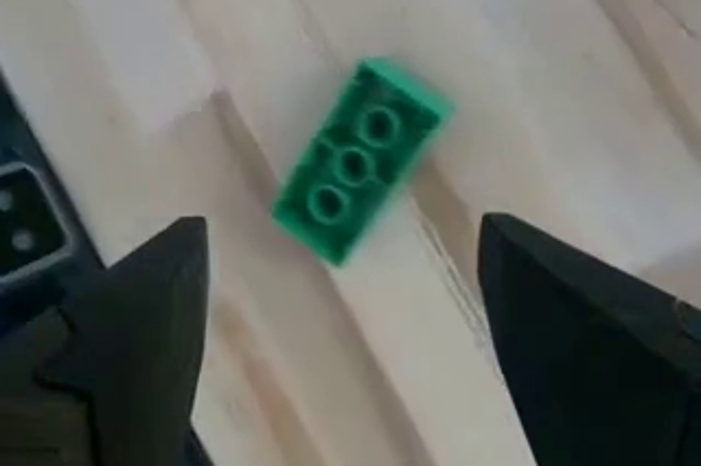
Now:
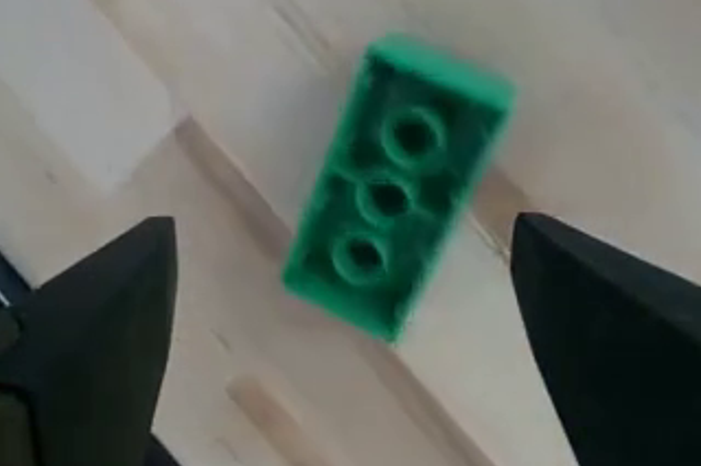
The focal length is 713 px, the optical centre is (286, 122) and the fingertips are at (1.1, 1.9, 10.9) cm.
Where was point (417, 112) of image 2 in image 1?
[385, 111]
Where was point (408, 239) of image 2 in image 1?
[362, 196]
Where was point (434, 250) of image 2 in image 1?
[378, 207]
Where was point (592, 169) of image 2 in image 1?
[493, 171]
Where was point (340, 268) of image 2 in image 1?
[312, 208]
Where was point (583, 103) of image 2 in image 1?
[494, 126]
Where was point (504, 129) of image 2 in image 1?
[438, 132]
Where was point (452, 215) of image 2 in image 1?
[394, 184]
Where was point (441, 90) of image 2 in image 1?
[403, 99]
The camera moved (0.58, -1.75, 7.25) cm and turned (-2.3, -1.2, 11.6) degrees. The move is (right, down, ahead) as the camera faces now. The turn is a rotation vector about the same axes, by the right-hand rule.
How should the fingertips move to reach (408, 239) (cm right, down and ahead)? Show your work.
Same point in image 1: (362, 196)
Lens distortion: small
Corrected for the turn = (362, 196) rotated by (2.3, 1.2, -11.6) degrees = (387, 149)
Shift in y = 149 - 239 = -90 px
Pixels from centre = 149 - 122 = 27 px
Depth = (focal length * move down - pixels from centre * move ahead) / shift = (713 * (-1.75) - 27 * 7.25) / (-90) = (-1247.75 - 195.75) / (-90) = -1443.5 / (-90) = 16.0 cm
Right of the camera = (x - centre x) * depth / focal length = (408 - 286) * 16.0 / 713 = 2.7 cm
Down from the camera = (y - centre y) * depth / focal length = (239 - 122) * 16.0 / 713 = 2.6 cm
From the fingertips = (right, down, depth) - fingertips = (2.7, 2.6, 16.0) - (1.1, 1.9, 10.9) = (1.6, 0.7, 5.1) cm
Would closing now pinch that exact spot? no
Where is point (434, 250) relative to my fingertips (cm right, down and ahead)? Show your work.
Same point in image 1: (378, 207)
Lens distortion: small
Corrected for the turn = (378, 207) rotated by (2.3, 1.2, -11.6) degrees = (405, 157)
Shift in y = 157 - 250 = -93 px
Pixels from centre = 157 - 122 = 35 px
Depth = (focal length * move down - pixels from centre * move ahead) / shift = (713 * (-1.75) - 35 * 7.25) / (-93) = (-1247.75 - 253.75) / (-93) = -1501.5 / (-93) = 16.1 cm
Right of the camera = (x - centre x) * depth / focal length = (434 - 286) * 16.1 / 713 = 3.3 cm
Down from the camera = (y - centre y) * depth / focal length = (250 - 122) * 16.1 / 713 = 2.9 cm
From the fingertips = (right, down, depth) - fingertips = (3.3, 2.9, 16.1) - (1.1, 1.9, 10.9) = (2.2, 1.0, 5.2) cm
Would closing now pinch that exact spot? no
